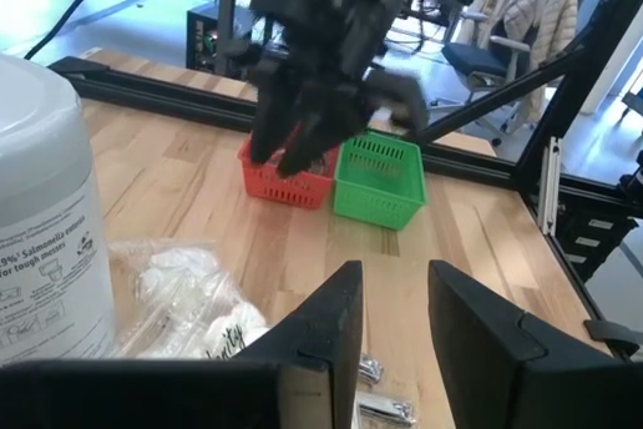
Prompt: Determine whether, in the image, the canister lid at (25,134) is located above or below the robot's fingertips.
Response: above

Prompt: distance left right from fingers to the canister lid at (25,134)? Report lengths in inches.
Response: left 5.1

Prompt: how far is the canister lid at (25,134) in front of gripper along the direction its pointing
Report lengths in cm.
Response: 4.5

